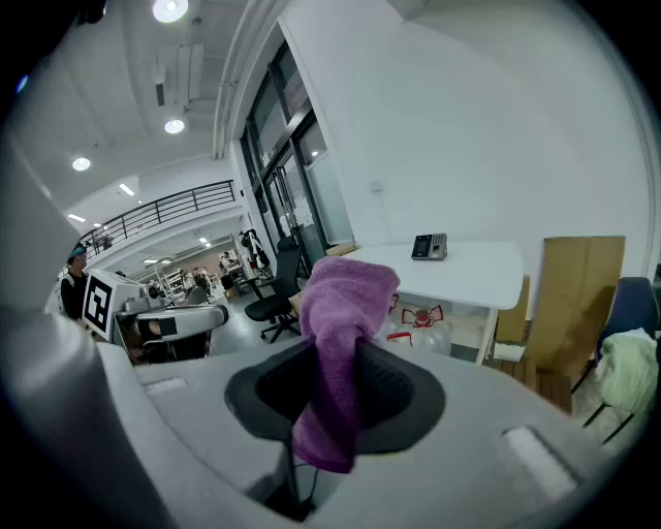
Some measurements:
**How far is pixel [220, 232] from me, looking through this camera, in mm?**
About 5000 mm

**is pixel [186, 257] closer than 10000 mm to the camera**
Yes

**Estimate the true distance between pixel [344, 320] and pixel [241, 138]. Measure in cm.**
About 641.4 cm

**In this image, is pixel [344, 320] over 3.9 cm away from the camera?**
Yes

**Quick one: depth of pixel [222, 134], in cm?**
About 340.5 cm

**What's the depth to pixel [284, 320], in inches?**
About 66.4 in

